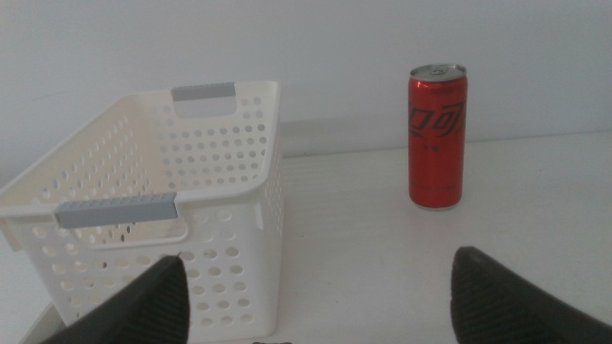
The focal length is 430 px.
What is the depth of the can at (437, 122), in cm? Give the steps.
Physical size ≈ 14.8 cm
Endpoints: (437, 65), (437, 207)
Size in the image = 207 - 65 = 142 px
Distance = focal length * physical size / size in the image = 430 * 14.8 / 142 = 44.8 cm
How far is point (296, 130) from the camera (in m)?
0.633
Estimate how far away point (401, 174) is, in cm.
57.2
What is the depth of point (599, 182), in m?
0.505
